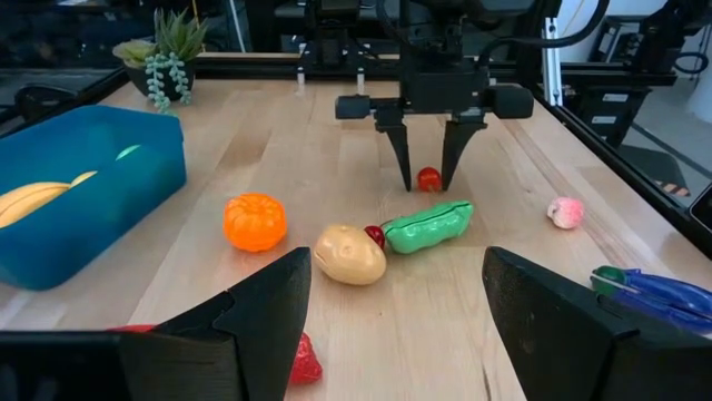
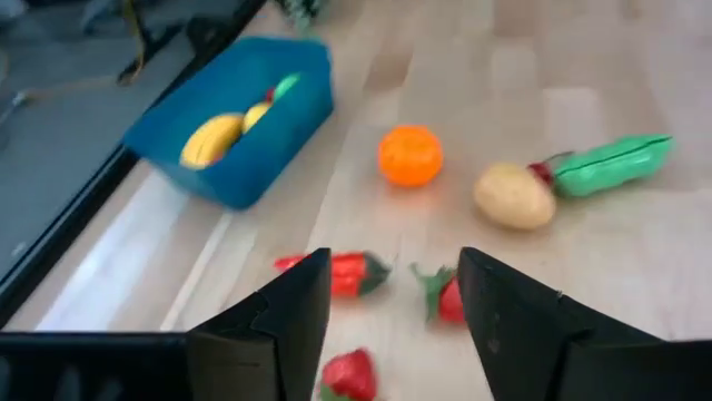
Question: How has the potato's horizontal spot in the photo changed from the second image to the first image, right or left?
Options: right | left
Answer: left

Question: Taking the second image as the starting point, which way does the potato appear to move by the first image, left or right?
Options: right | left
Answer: left

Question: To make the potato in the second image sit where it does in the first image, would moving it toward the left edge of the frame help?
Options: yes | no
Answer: yes

